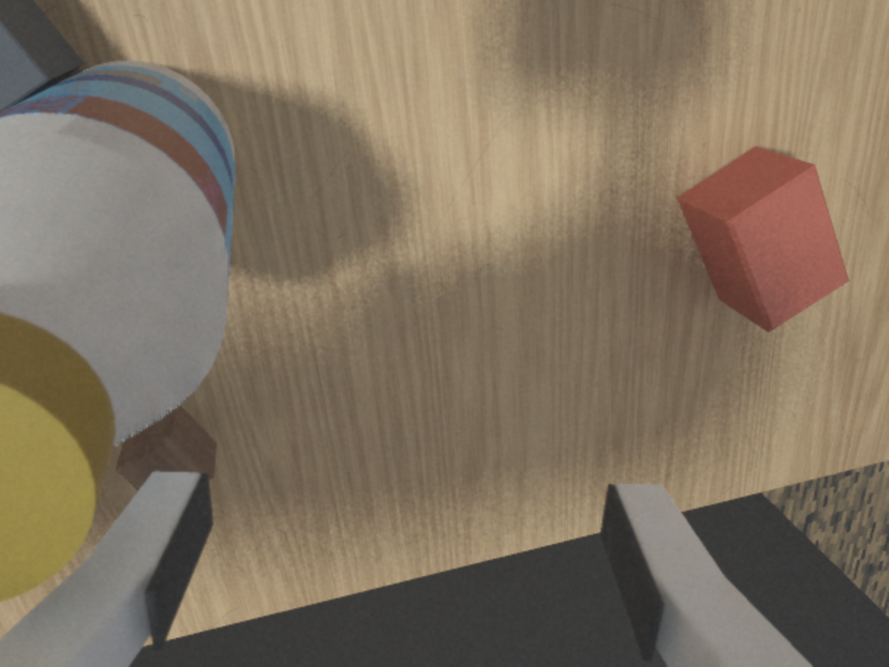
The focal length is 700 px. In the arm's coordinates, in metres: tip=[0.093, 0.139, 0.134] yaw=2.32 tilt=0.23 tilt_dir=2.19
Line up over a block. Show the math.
Block: pixel (167, 449)
Spot straight below the gripper: (320, 227)
Error right in the picture ≈ -0.053 m
Error up in the picture ≈ -0.066 m
Picture right, in the arm's axes = (cos(yaw), sin(yaw)) = (cos(2.32), sin(2.32)) = (-0.681, 0.732)
Picture up, in the arm's axes = (-sin(yaw), cos(yaw)) = (-0.732, -0.681)
Move = error right * picture right + error up * picture up = -0.053 * (-0.681, 0.732) + (-0.066) * (-0.732, -0.681) = (0.084, 0.006) m
Target = tip + move = (0.093, 0.139) + (0.084, 0.006) = (0.177, 0.145) m
Distance to move = sqrt(0.084^2 + 0.006^2) = 0.084 m
Already lined up (within 0.02 m)? 0.084 >= 0.02, so no
